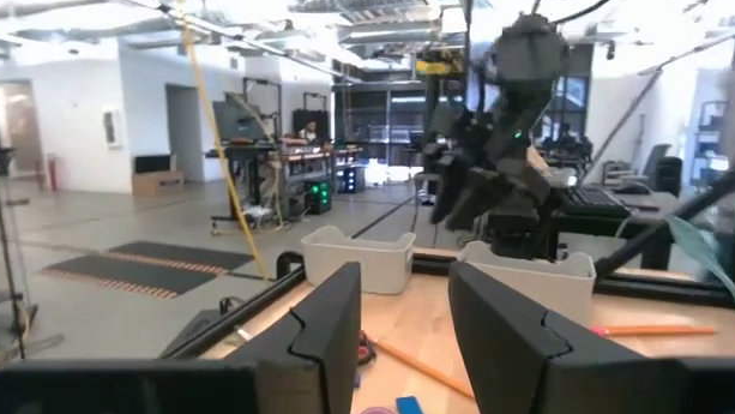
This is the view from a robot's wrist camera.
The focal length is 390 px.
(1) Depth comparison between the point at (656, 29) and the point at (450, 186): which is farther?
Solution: The point at (656, 29)
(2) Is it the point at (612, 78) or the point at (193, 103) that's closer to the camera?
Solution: The point at (612, 78)
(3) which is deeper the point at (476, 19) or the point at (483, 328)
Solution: The point at (476, 19)
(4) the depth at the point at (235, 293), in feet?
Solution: About 8.9 ft
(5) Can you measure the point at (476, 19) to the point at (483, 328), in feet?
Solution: About 3.9 ft
